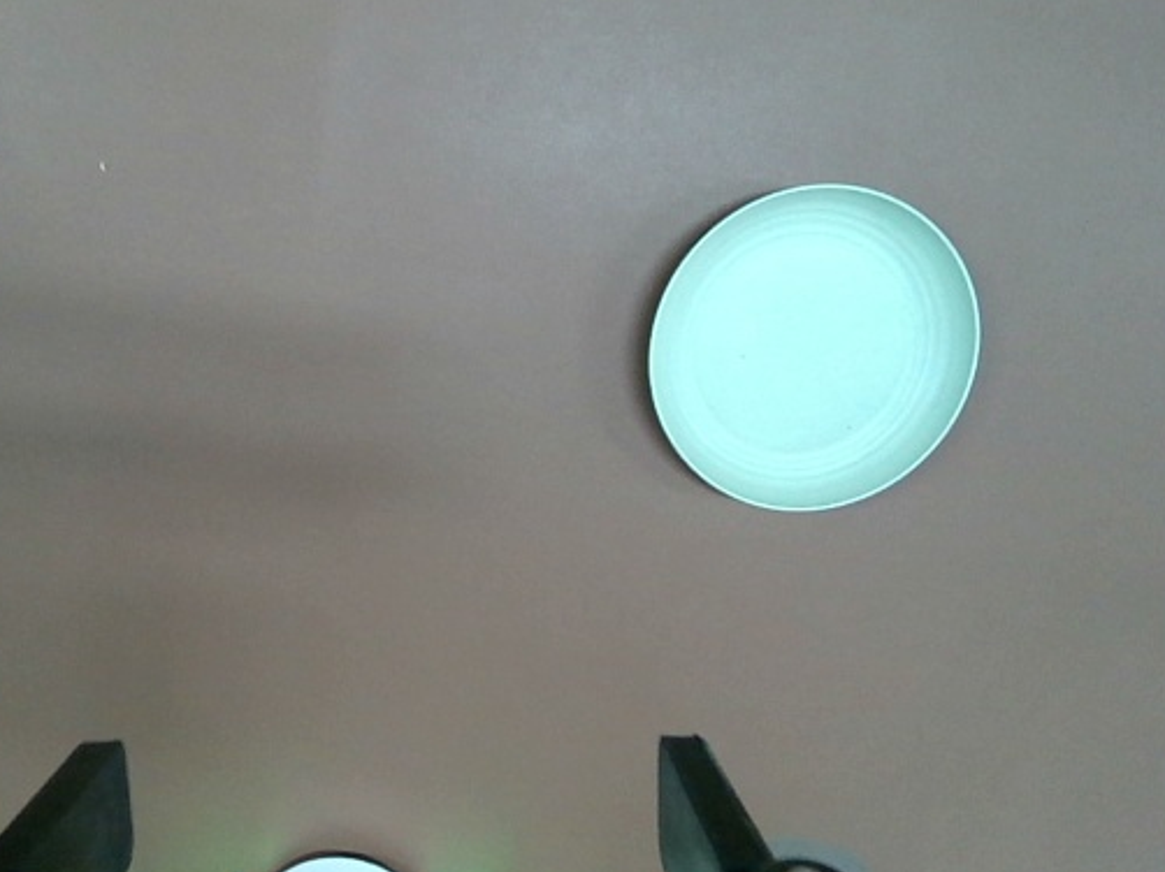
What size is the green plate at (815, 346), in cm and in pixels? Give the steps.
Real size ≈ 23.0 cm
Edges: (691, 470), (936, 226)
Size in pixels = √((936 − 691)² + (470 − 226)²) = 346 px
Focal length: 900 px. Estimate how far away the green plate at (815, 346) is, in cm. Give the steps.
Depth = focal length × real size ÷ size in pixels = 900 × 23.0 ÷ 346 = 59.8 cm
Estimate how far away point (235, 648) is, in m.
0.692
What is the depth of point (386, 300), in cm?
62.7
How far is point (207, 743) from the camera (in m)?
0.713
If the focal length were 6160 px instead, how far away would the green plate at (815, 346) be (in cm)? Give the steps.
Depth = focal length × real size ÷ size in pixels = 6160 × 23.0 ÷ 346 = 409.5 cm
